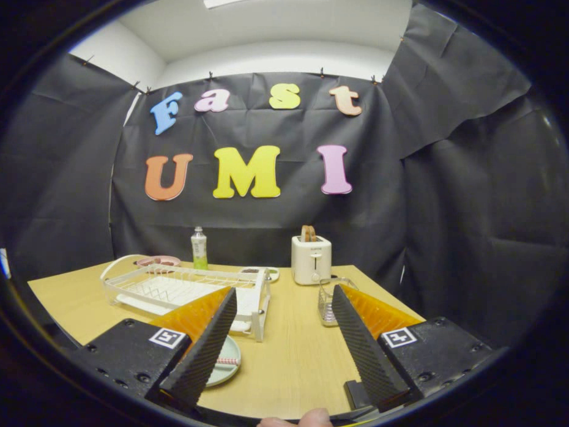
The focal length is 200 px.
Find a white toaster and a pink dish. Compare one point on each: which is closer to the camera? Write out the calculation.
White toaster: at (311, 259), depth ≈ 62.9 cm
Pink dish: at (159, 260), depth ≈ 75.6 cm
Depths: 62.9 < 75.6
Closer to the camera: white toaster
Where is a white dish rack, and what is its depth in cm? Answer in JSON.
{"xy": [178, 287], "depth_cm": 49.8}
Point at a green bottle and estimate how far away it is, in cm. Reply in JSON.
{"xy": [199, 249], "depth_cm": 70.3}
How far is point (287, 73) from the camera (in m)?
1.05
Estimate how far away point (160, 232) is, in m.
0.92
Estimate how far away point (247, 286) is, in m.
0.60
